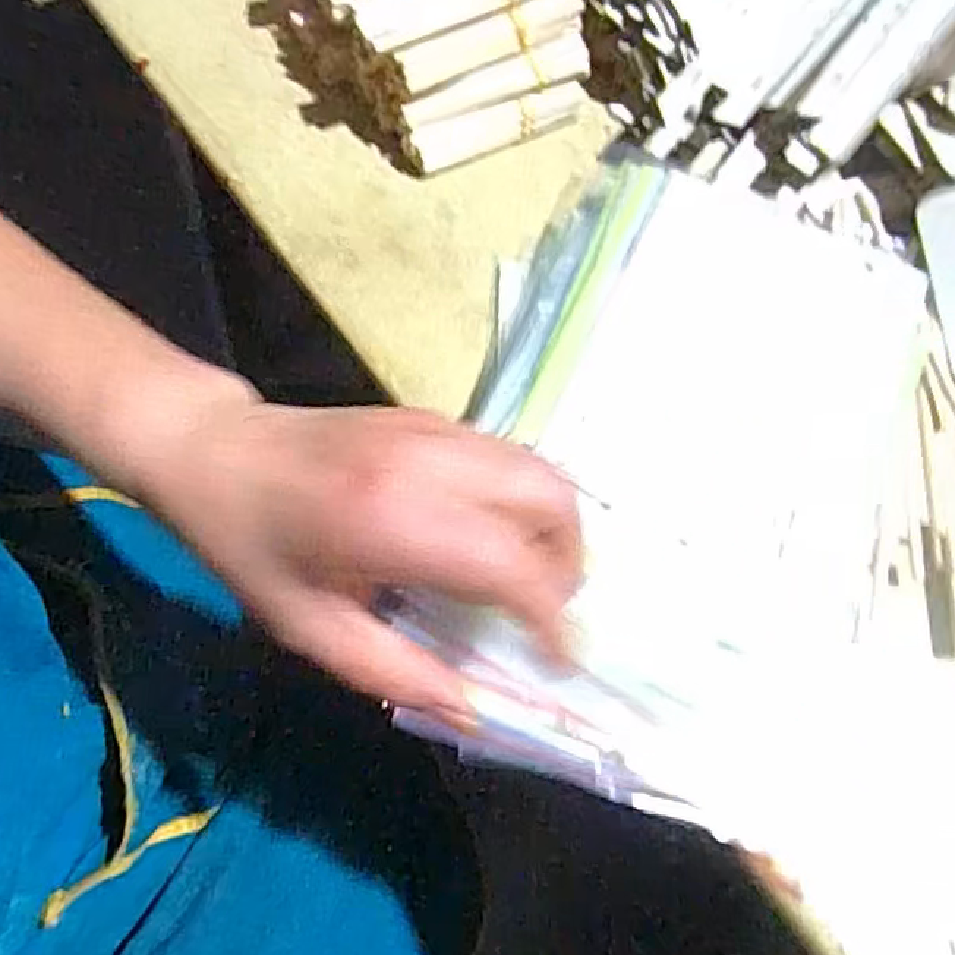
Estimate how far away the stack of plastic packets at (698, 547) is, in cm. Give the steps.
Endpoints: (778, 208), (579, 785)
Actual size ≈ 25.7 cm
Size in the image = √((778 − 579)² + (785 − 208)²) = 610 px
Focal length ≈ 850 px
Distance = focal length × actual size ÷ size in the image = 850 × 25.7 ÷ 610 = 35.8 cm
